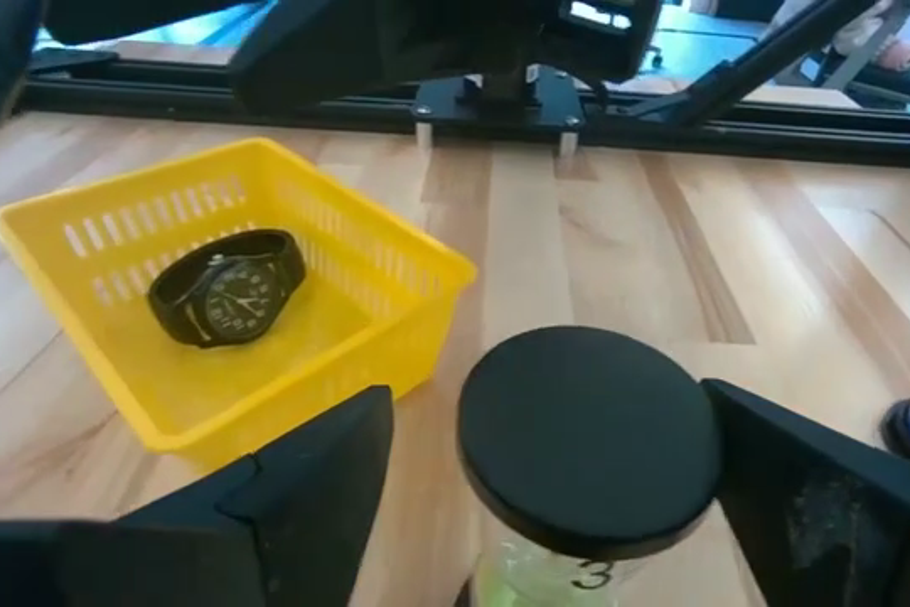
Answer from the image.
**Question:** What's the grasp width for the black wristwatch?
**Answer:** 63 mm

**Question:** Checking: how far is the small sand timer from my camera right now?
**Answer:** 87 mm

